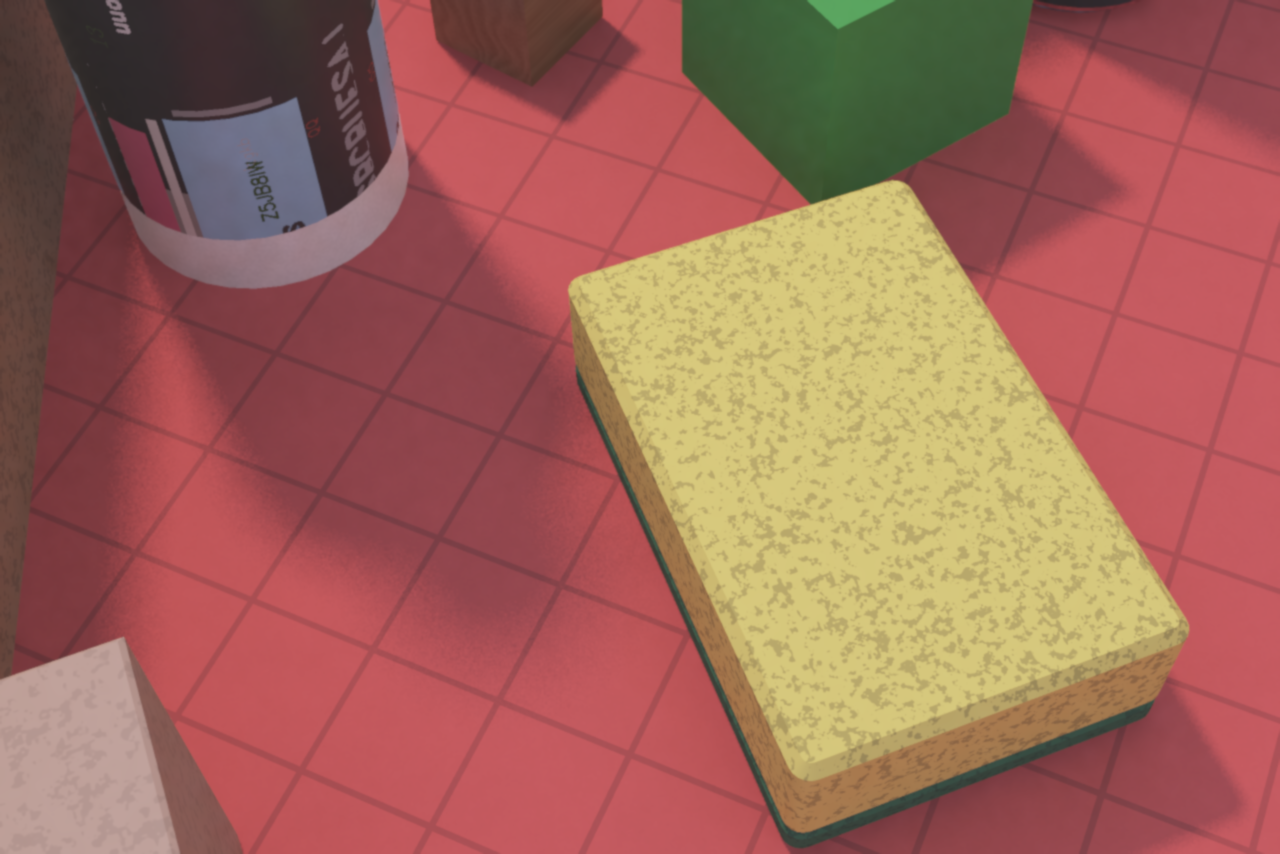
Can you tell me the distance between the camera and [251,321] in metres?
0.347

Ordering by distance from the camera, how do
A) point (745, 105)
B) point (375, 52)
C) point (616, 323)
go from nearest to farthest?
point (616, 323), point (375, 52), point (745, 105)

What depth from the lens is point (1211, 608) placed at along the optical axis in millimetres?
305

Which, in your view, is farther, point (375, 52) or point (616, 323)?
point (375, 52)

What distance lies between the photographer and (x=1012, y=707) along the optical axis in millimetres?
264

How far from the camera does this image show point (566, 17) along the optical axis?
38.0 centimetres

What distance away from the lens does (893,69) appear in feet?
1.106

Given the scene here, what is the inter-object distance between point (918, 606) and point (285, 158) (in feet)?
0.477

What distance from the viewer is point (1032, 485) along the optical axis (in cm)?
28.4

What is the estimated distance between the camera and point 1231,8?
392 millimetres

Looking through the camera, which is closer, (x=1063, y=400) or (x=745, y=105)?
(x=1063, y=400)

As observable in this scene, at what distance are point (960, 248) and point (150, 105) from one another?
161 millimetres

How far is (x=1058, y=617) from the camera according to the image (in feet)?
0.887

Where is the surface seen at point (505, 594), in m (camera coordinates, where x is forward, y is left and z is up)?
(0.310, 0.024, -0.030)

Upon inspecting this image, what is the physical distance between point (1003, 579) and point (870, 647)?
0.025 meters

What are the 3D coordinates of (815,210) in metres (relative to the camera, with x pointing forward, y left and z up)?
(0.319, -0.032, 0.040)

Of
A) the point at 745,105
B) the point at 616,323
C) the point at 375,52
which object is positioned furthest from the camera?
the point at 745,105

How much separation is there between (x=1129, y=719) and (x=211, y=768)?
0.508 ft

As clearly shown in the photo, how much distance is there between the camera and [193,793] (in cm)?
24.4

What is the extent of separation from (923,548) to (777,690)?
0.035 m

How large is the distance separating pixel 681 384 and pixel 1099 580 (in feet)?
0.252

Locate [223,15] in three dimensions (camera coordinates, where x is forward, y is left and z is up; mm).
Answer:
(294, 71, 70)
